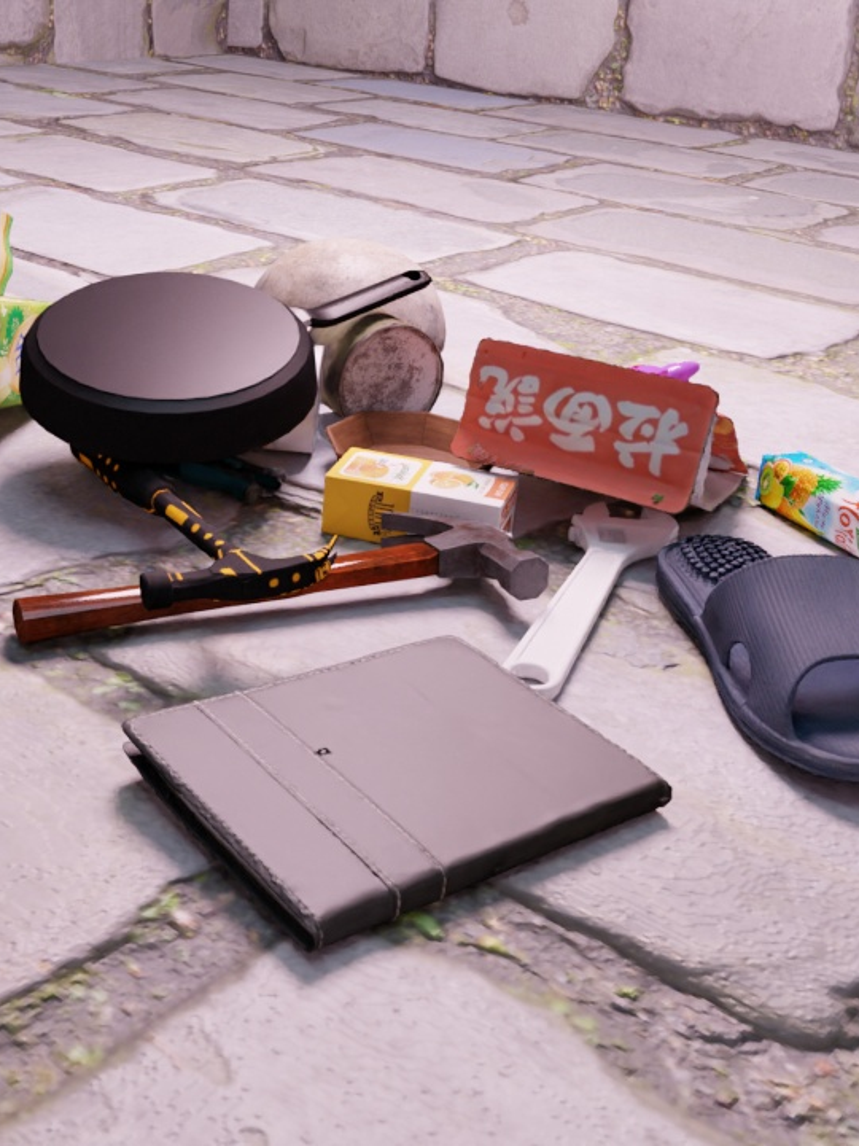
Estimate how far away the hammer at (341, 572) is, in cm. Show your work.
Edge pixels: (13, 606), (541, 558)
Physical span across the line of sight ≈ 30.7 cm
Span in pixels = sqrt((541 - 13)^2 + (606 - 558)^2) = 530 px
Focal length ≈ 1460 px
Distance from the camera = focal length * physical span / span in pixels = 1460 * 30.7 / 530 = 84.6 cm
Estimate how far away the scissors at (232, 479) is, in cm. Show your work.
Edge pixels: (181, 463), (315, 508)
Physical span across the line of sight ≈ 9.9 cm
Span in pixels = sqrt((315 - 181)^2 + (508 - 463)^2) = 141 px
Distance from the camera = focal length * physical span / span in pixels = 1460 * 9.9 / 141 = 102.5 cm
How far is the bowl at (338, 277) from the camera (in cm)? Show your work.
Edge pixels: (256, 286), (436, 286)
Physical span across the line of sight ≈ 15.7 cm
Span in pixels = 436 - 256 = 180 px
Distance from the camera = focal length * physical span / span in pixels = 1460 * 15.7 / 180 = 127.3 cm
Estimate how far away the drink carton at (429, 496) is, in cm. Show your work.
Edge pixels: (324, 487), (512, 518)
Physical span across the line of sight ≈ 12.4 cm
Span in pixels = sqrt((512 - 324)^2 + (518 - 487)^2) = 191 px
Distance from the camera = focal length * physical span / span in pixels = 1460 * 12.4 / 191 = 94.8 cm
